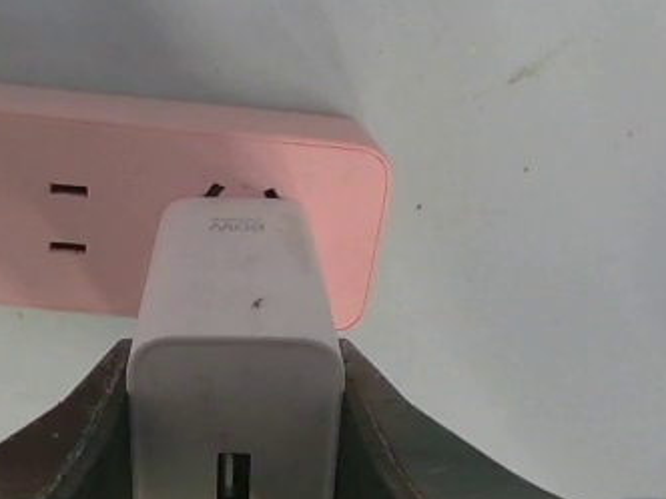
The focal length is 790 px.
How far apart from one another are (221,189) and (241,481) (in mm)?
65

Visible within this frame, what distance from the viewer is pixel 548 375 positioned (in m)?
0.218

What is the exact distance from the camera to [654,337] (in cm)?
21.7

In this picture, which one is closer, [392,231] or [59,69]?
[59,69]

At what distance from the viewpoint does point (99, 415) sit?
0.331 ft

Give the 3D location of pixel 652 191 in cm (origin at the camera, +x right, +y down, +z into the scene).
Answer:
(7.7, -1.4, 20.0)

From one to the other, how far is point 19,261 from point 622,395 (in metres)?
0.164

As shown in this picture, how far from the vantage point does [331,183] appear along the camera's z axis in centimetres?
16.5

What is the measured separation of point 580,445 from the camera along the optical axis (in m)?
0.229

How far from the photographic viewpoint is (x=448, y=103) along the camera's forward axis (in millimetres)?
184

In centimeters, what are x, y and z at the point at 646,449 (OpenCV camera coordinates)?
(8.9, 5.8, 23.3)

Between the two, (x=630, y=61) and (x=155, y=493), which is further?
(x=630, y=61)

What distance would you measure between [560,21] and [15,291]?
0.133 meters

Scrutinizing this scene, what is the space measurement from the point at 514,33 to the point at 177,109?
0.250ft

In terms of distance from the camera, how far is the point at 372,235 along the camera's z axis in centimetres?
17.1

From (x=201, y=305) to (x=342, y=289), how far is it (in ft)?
0.206

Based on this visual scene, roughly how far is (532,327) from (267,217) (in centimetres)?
9.3

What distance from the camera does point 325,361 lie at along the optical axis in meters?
0.111

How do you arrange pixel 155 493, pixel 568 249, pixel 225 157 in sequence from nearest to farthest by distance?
1. pixel 155 493
2. pixel 225 157
3. pixel 568 249

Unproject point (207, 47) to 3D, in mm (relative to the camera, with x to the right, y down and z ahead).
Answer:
(-28, -45, 172)

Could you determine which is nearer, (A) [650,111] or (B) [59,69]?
(B) [59,69]

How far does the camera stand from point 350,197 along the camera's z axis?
0.167 metres

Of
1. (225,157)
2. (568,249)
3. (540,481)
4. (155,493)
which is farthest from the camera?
(540,481)
